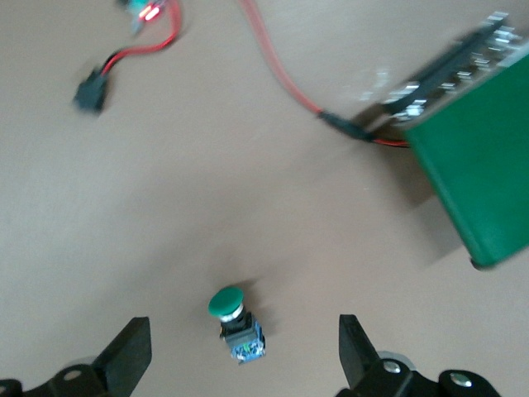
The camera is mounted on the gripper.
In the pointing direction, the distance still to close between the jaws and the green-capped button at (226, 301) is 0.16 m.
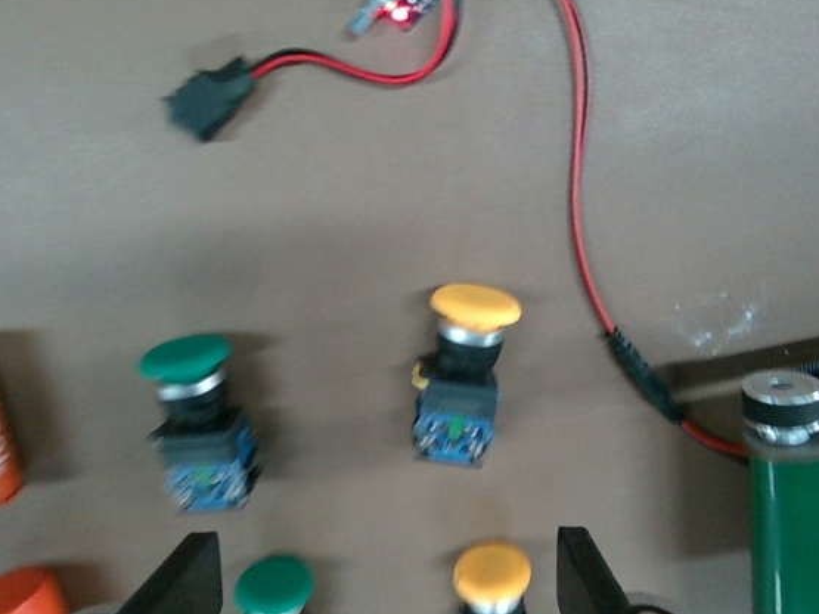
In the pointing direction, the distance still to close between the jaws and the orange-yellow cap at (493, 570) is 0.12 m.
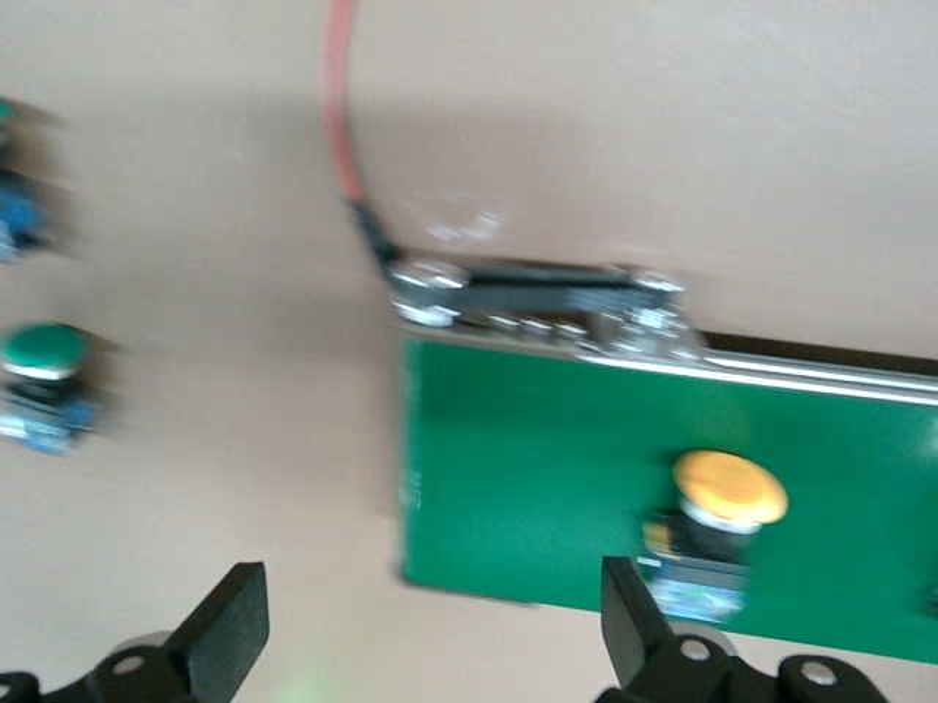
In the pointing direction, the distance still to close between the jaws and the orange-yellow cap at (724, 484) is 0.08 m.
